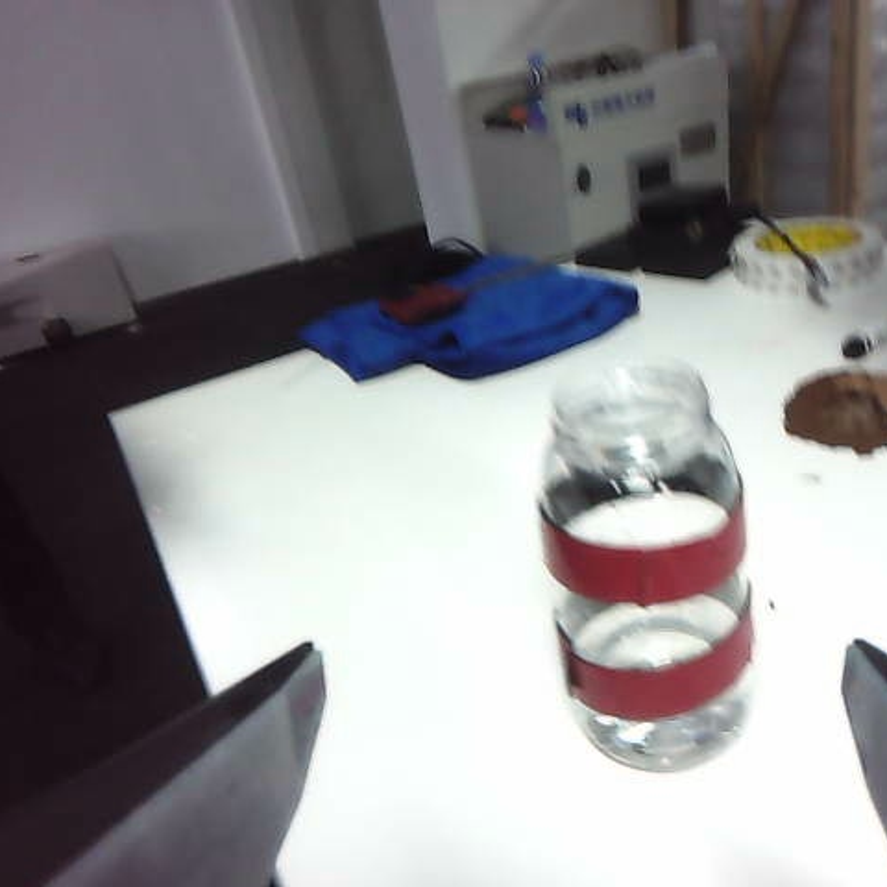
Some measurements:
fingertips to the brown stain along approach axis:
35.6 centimeters
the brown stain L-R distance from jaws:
16.6 centimeters right
